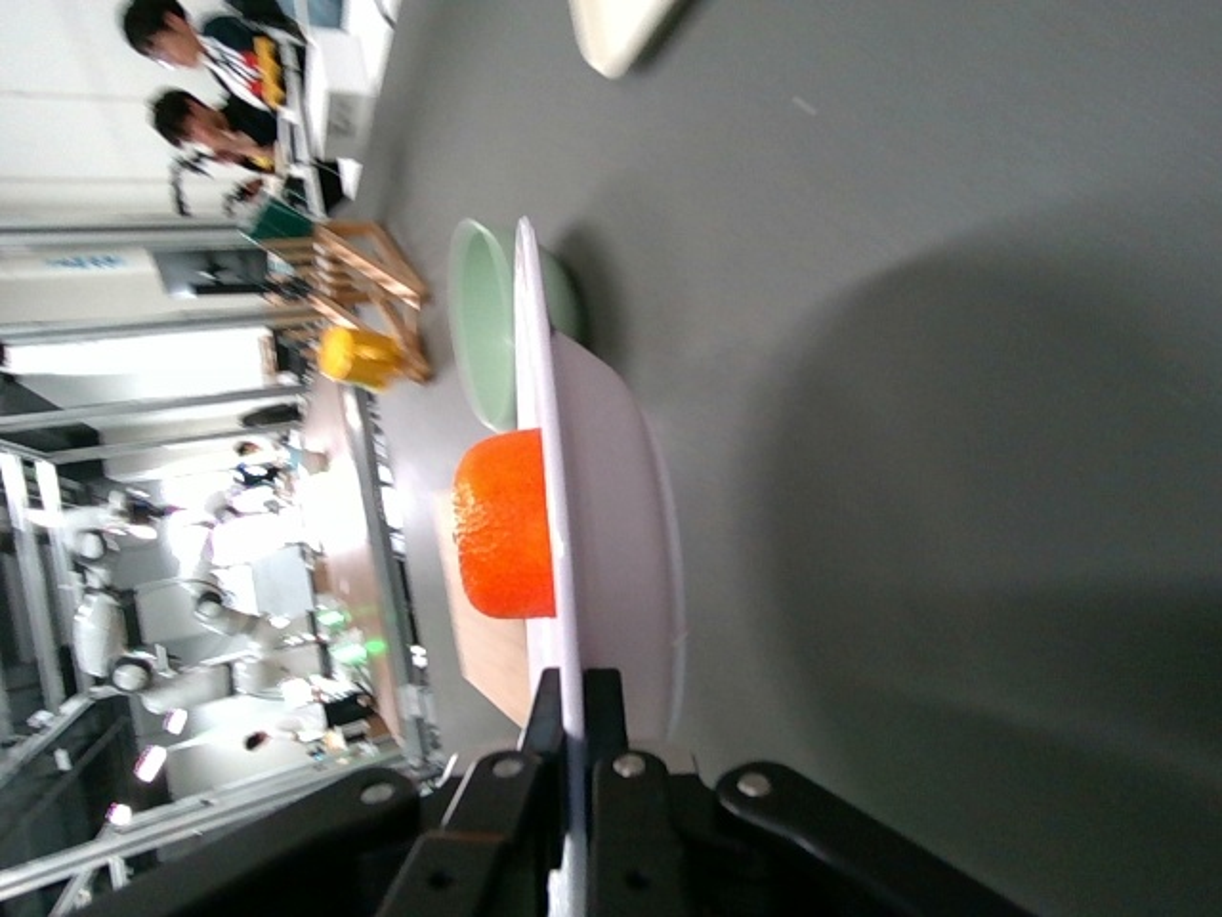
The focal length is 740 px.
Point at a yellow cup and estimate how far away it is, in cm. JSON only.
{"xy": [358, 358], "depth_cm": 87.7}
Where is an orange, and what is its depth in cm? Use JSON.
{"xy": [503, 539], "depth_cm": 18.4}
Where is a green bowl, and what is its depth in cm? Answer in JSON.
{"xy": [482, 253], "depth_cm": 49.5}
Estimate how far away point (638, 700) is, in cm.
16.2
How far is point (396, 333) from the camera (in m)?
0.95
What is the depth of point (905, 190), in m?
0.24
